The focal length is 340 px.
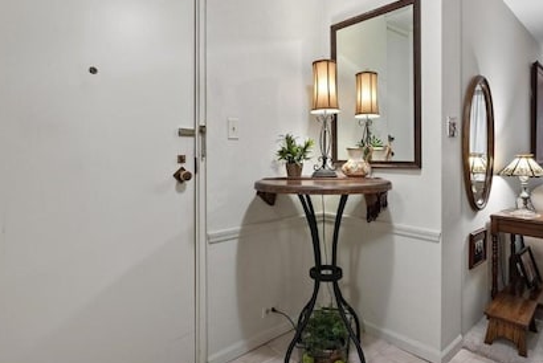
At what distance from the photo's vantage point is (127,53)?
1.63 m

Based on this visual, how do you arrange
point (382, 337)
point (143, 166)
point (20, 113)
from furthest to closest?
point (382, 337) → point (143, 166) → point (20, 113)

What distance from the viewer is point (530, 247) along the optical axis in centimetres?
260

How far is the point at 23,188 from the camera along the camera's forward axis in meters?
1.47

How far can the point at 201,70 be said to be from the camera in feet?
5.97

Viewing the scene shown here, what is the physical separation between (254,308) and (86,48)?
1.59 m

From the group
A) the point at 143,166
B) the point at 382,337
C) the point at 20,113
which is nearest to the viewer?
the point at 20,113

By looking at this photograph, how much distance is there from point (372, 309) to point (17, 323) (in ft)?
5.69

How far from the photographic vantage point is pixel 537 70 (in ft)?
9.83

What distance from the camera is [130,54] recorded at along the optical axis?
164 centimetres

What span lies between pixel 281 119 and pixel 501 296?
72.7 inches

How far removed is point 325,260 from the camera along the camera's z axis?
7.81ft

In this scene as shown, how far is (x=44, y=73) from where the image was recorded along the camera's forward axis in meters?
1.46

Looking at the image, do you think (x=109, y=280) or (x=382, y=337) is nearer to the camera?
(x=109, y=280)

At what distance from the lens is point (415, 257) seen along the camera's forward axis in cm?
187

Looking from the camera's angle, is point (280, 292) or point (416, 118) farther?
point (280, 292)

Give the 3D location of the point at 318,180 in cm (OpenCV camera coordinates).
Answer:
(26, -1, 175)

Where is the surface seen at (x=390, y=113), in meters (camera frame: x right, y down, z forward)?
(0.76, -0.43, 2.00)

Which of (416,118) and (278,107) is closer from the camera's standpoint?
(416,118)

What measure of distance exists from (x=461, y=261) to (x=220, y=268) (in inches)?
55.7

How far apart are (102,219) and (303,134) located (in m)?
1.25

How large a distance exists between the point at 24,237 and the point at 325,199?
1.60m

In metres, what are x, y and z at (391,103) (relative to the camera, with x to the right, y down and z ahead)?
(0.76, -0.49, 1.99)
